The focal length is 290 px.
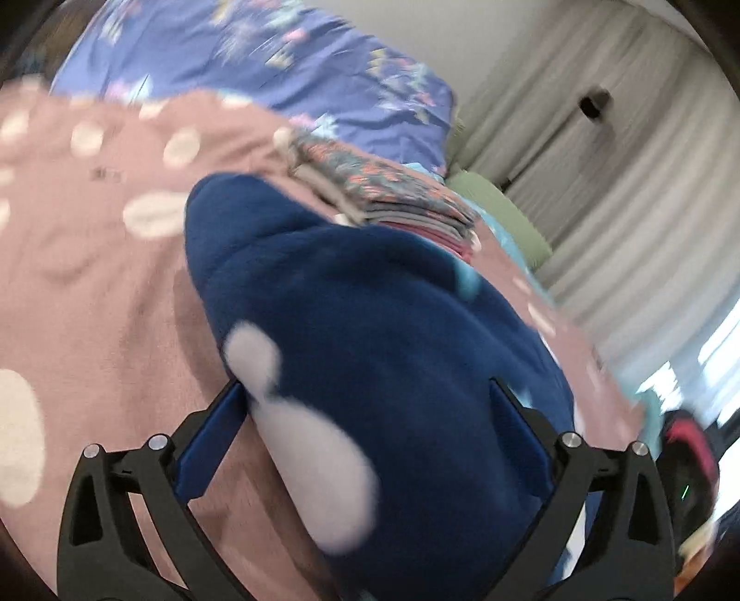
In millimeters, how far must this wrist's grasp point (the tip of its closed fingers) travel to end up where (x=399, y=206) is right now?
227

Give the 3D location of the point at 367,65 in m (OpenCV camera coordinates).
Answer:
(0.001, -0.841, 0.763)

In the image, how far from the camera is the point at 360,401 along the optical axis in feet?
0.263

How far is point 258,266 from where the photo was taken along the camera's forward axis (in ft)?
0.298

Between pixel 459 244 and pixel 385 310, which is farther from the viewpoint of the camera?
pixel 459 244

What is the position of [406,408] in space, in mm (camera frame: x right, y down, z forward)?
(12, 32, 81)

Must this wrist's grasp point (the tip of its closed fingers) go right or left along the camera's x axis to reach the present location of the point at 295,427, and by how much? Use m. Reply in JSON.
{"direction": "left", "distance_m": 0.022}

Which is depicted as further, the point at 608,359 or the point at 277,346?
the point at 608,359

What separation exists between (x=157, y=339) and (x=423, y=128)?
117.0 centimetres

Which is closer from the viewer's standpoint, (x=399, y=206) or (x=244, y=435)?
(x=244, y=435)

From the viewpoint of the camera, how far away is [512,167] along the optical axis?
3.770 feet

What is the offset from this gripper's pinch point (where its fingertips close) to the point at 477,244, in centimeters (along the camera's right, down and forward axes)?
(29.8, -18.6, 58.9)

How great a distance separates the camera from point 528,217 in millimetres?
1075

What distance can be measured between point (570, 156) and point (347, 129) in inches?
37.61

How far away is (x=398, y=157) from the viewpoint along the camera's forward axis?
3.091ft

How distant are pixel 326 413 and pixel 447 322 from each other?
0.183 ft

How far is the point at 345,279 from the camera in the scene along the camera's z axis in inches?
3.79

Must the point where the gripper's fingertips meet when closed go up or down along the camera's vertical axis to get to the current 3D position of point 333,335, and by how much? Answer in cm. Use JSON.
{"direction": "up", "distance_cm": 2.4}

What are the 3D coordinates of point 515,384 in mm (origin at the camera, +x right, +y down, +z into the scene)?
(66, 38, 111)

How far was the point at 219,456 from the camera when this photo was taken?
7.6cm

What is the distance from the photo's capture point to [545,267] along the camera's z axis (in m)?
1.055

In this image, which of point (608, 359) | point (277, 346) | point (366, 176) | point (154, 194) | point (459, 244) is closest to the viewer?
point (277, 346)

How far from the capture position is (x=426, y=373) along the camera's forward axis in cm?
8.9

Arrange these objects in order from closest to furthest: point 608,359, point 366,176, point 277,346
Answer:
point 277,346 → point 366,176 → point 608,359

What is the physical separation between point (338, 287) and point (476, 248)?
0.695 m

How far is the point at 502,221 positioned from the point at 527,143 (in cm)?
52.5

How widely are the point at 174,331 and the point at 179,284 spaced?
3.4 centimetres
